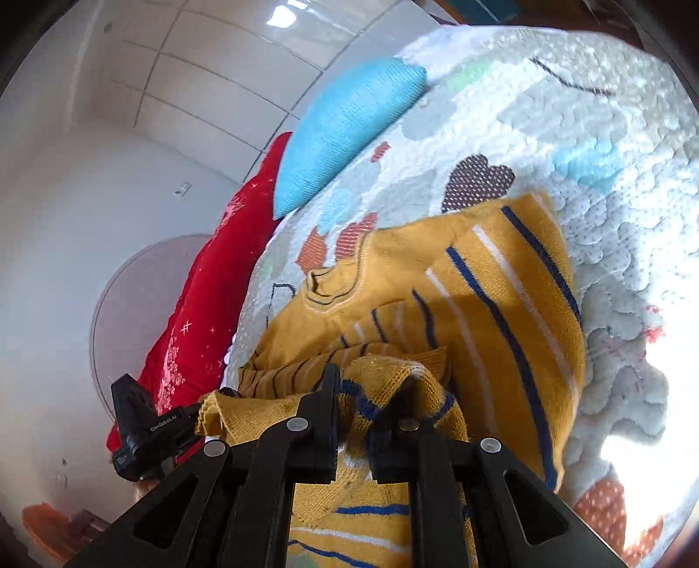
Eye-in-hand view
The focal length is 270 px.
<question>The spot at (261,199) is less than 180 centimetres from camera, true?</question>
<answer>Yes</answer>
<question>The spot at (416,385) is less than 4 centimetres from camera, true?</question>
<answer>No</answer>
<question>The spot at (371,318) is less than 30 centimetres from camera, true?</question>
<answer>Yes</answer>
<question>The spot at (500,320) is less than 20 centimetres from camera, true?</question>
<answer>Yes</answer>
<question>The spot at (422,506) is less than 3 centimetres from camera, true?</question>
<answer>No</answer>
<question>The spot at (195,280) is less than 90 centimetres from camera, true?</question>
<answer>Yes</answer>
